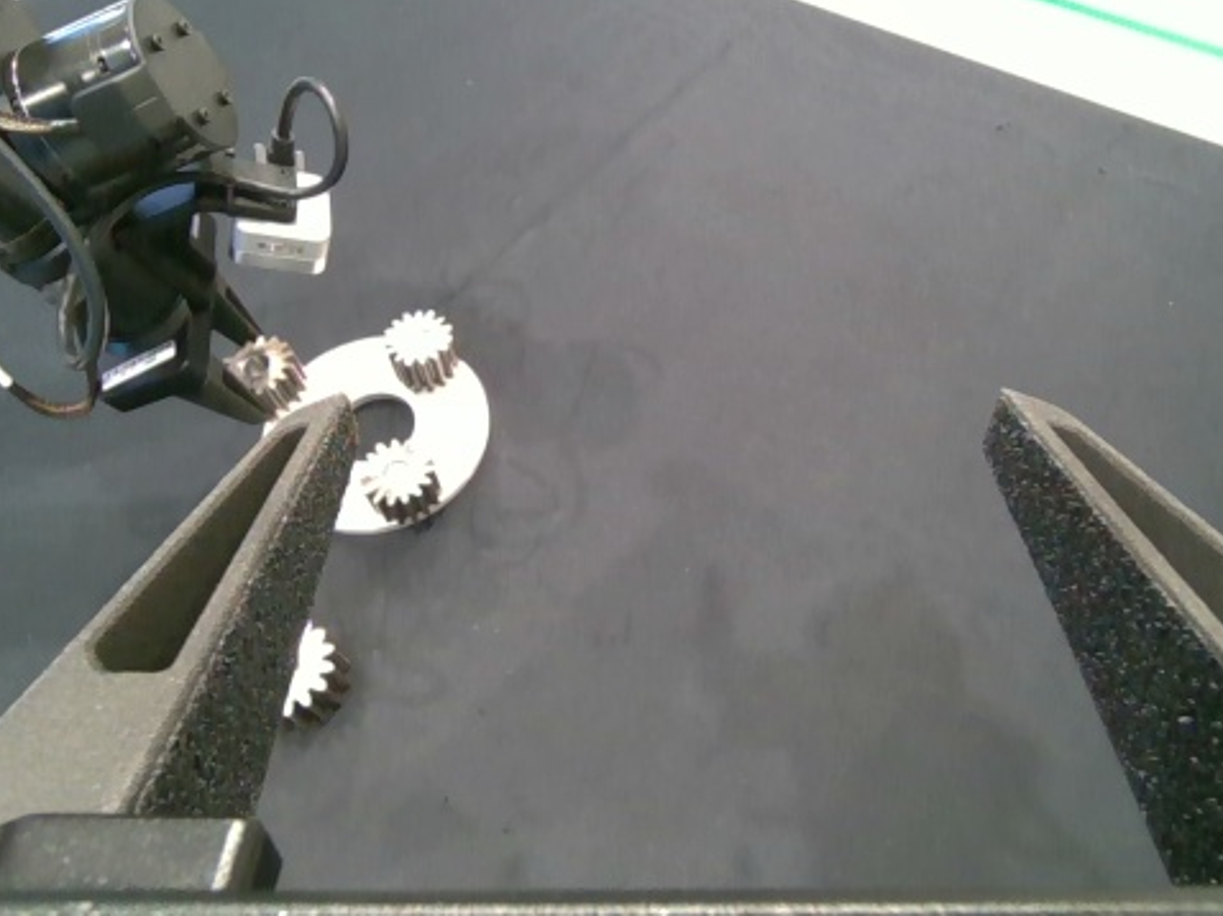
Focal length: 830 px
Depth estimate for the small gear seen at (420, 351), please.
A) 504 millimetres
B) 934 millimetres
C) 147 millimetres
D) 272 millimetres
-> A
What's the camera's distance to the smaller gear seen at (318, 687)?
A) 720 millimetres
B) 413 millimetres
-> B
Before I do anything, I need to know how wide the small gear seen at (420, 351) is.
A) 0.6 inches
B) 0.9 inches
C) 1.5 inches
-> C
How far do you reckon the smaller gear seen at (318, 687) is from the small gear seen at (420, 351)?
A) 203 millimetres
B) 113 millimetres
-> A
